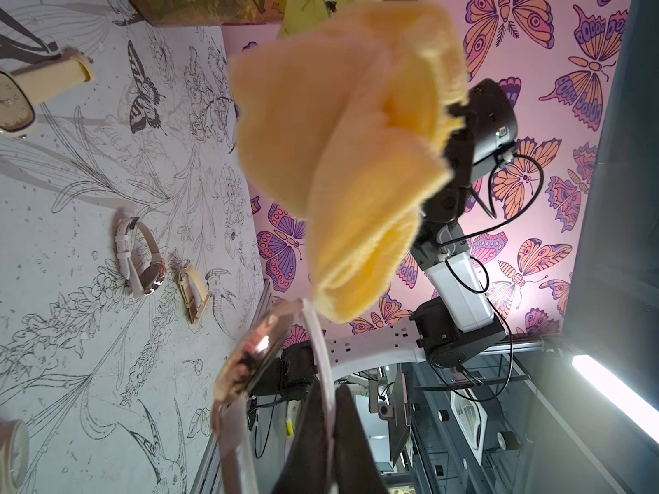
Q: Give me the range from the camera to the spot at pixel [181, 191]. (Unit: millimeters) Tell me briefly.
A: Roughly 364 mm from the viewpoint.
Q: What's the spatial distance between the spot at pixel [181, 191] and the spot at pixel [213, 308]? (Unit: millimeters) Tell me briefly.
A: Around 174 mm.
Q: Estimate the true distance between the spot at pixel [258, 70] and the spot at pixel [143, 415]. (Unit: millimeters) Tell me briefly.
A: About 306 mm, straight-line.
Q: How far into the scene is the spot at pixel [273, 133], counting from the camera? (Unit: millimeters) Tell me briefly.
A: Roughly 98 mm from the viewpoint.
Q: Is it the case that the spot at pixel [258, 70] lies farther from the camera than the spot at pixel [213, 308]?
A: no
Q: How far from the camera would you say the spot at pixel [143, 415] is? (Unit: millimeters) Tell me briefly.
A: Approximately 264 mm.
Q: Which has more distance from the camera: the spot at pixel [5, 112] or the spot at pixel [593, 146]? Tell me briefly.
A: The spot at pixel [593, 146] is the farther one.
